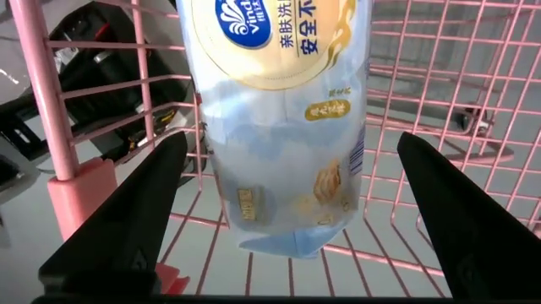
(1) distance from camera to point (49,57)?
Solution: ~11.3 centimetres
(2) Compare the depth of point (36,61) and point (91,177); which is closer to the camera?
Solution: point (36,61)
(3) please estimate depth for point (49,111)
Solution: ~11.7 centimetres
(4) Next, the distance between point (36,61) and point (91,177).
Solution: ~5.5 centimetres
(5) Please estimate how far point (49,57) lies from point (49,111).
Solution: ~2.2 centimetres
